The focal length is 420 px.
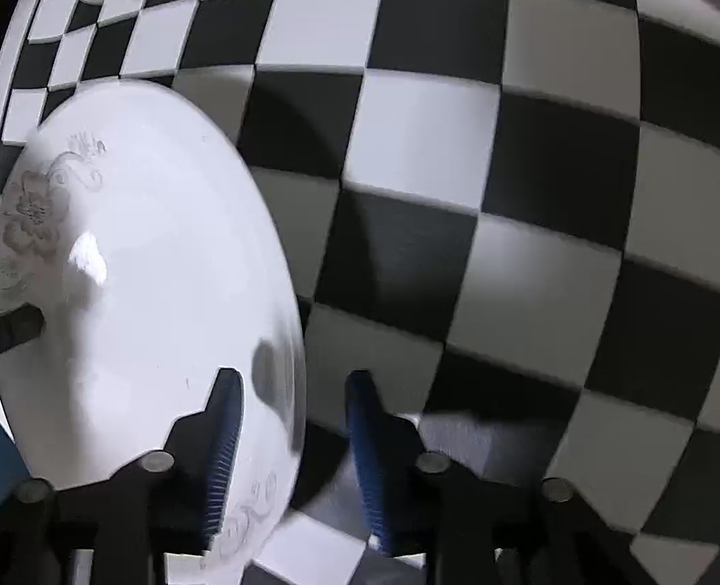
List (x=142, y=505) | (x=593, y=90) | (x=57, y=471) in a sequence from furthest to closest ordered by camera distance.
(x=57, y=471) → (x=593, y=90) → (x=142, y=505)

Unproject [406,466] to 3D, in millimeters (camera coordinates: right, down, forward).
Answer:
(11, 36, 82)

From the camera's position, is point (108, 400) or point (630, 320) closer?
point (630, 320)

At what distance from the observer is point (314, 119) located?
0.117m

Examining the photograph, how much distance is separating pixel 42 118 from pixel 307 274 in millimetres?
196

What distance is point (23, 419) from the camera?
157 millimetres

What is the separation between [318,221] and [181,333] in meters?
0.066

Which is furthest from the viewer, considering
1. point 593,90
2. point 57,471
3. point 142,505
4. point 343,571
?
point 57,471

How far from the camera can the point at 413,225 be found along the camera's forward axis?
0.357 ft

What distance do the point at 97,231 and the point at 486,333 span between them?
15.5 centimetres

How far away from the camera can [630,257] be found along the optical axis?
0.090 metres

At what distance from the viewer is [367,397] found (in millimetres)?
102

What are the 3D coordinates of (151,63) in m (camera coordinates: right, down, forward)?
(-0.084, -0.096, 0.140)

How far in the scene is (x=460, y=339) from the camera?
0.106 m

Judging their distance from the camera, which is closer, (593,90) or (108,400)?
(593,90)

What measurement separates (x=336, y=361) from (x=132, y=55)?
0.514ft

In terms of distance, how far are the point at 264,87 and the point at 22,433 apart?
203 mm

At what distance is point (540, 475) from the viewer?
0.099 m

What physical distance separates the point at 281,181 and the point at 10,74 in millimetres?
243

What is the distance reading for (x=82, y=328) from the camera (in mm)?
161

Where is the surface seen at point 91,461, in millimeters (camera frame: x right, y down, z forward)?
(-123, 84, 158)

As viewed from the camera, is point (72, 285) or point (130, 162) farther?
point (72, 285)

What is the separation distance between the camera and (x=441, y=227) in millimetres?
106
